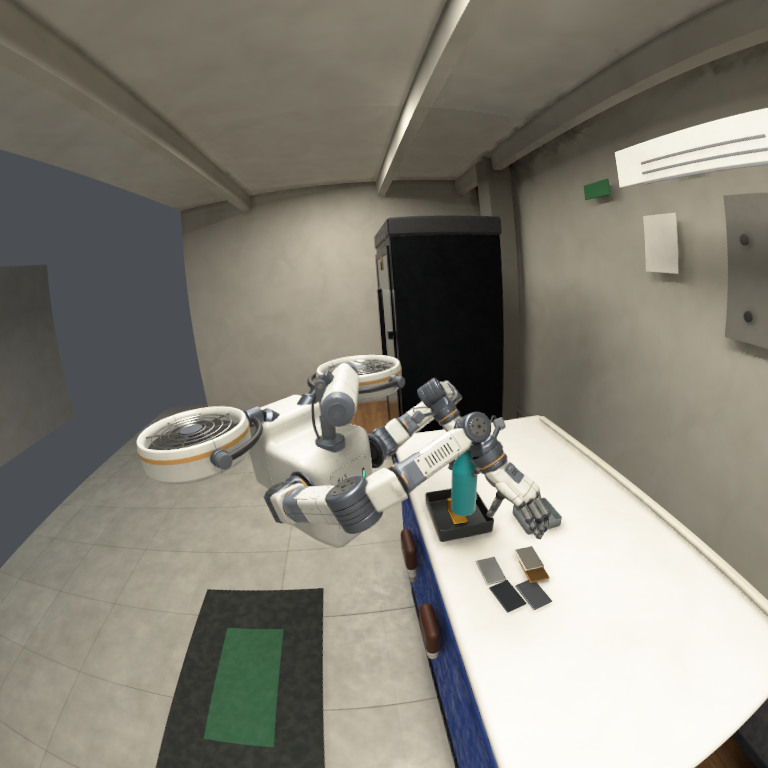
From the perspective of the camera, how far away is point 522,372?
390.2cm

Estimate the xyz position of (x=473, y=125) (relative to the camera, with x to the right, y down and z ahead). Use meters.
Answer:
(0.777, -2.245, 2.435)

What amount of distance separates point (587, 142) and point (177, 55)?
2.814m

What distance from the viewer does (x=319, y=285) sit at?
4.514m

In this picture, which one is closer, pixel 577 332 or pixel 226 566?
pixel 226 566

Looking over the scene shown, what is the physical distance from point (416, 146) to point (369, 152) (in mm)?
485

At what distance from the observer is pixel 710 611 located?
496mm

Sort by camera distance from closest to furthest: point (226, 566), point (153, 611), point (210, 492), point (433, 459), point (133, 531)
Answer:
1. point (433, 459)
2. point (153, 611)
3. point (226, 566)
4. point (133, 531)
5. point (210, 492)

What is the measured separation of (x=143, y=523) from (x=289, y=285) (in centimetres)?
335.5

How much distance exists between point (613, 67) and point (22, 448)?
8.564 metres

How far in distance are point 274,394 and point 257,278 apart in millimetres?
1636

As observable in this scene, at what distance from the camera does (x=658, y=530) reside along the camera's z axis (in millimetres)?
847

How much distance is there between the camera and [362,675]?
4.256 feet

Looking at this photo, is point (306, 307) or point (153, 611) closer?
point (153, 611)

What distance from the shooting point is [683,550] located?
0.730m

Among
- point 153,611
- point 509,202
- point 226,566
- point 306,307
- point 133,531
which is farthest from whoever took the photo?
point 306,307

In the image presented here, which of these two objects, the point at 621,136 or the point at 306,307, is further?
the point at 306,307

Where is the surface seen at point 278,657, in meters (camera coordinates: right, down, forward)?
(-0.540, 1.400, 1.376)

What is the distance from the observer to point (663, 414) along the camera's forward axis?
1.806 m

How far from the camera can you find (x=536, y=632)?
64.0 centimetres

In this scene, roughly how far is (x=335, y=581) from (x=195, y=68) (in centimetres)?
312.0

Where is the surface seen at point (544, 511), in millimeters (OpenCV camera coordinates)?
(306, 243, 597)

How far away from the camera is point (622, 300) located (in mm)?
2098
